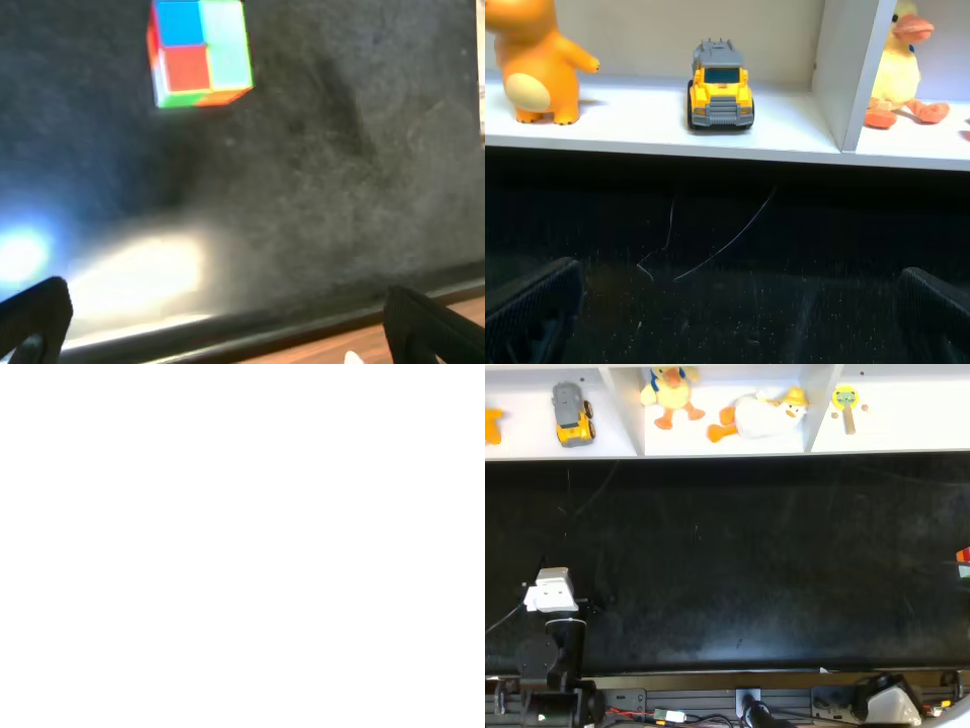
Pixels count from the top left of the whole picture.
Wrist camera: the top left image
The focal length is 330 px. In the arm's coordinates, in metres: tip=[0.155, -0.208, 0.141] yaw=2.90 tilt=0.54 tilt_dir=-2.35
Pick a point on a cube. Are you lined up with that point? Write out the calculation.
Cube: at (199, 52)
Where the gripper would land: (171, 226)
Error right in the image ≈ 0.008 m
Error up in the image ≈ 0.103 m
Image right, in the arm's axes = (cos(yaw), sin(yaw)) = (cos(2.90), sin(2.90)) = (-0.971, 0.239)
Image up, in the arm's axes = (-sin(yaw), cos(yaw)) = (-0.239, -0.971)
Move = error right × image right + error up × image up = 0.008 × (-0.971, 0.239) + 0.103 × (-0.239, -0.971) = (-0.032, -0.098) m
Target = tip + move = (0.155, -0.208) + (-0.032, -0.098) = (0.123, -0.306) m
Length of the move = √((-0.032)² + (-0.098)²) = 0.103 m
Lined up (within 0.02 m)? 0.103 ≥ 0.02, so no
